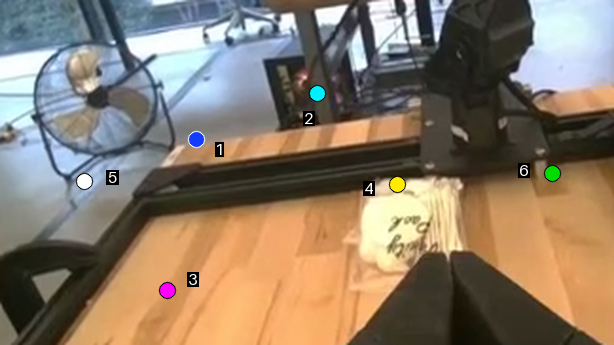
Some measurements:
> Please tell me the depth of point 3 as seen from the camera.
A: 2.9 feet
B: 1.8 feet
B
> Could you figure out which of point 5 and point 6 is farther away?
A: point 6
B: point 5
B
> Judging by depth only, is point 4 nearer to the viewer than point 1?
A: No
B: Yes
B
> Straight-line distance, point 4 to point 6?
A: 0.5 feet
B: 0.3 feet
A
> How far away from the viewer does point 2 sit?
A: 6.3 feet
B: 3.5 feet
A
